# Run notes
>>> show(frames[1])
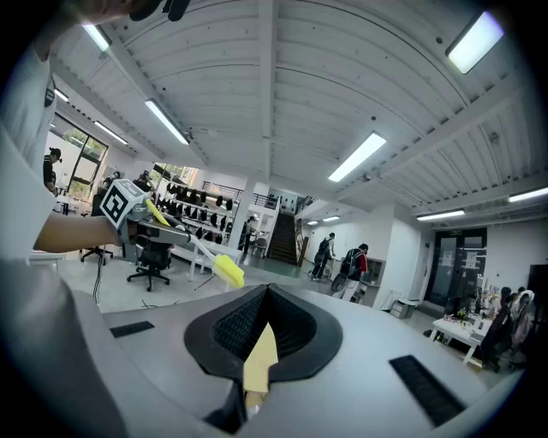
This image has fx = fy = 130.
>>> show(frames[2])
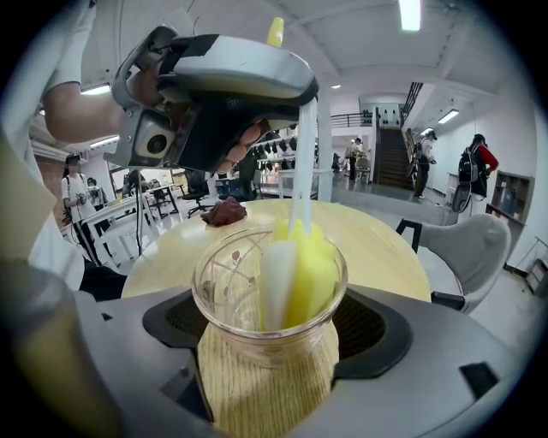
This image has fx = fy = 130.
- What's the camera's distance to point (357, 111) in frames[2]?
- 5.03 m
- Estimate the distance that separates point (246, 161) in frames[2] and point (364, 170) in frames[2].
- 3.53 m
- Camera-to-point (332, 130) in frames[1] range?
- 1.55 m
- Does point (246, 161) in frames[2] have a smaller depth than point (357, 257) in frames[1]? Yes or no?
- Yes
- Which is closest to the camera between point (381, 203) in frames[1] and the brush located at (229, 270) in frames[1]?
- The brush located at (229, 270) in frames[1]
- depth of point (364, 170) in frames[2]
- 3.32 m
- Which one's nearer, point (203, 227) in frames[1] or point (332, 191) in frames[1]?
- Point (203, 227) in frames[1]
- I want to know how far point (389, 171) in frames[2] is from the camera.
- 3.41 m
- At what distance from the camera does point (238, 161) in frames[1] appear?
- 3.20 m
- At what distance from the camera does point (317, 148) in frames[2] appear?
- 2.60 m
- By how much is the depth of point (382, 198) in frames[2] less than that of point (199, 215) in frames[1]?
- 0.61 m
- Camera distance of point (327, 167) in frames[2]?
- 2.65 m
